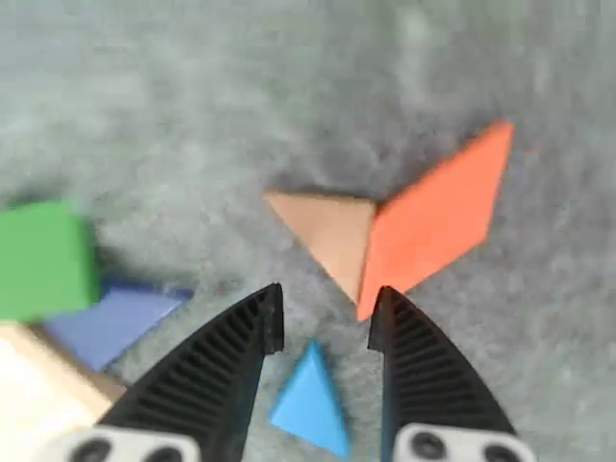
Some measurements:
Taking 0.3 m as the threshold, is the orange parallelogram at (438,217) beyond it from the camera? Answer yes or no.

no

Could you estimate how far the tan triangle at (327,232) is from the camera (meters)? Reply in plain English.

Looks like 0.143 m.

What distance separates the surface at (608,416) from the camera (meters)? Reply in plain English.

Maybe 0.156 m.

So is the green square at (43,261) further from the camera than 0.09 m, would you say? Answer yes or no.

yes

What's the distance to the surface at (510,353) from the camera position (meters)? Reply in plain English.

0.150 m from the camera.

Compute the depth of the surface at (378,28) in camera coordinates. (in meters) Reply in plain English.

I'd say 0.127 m.

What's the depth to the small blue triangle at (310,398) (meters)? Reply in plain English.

The depth is 0.156 m.

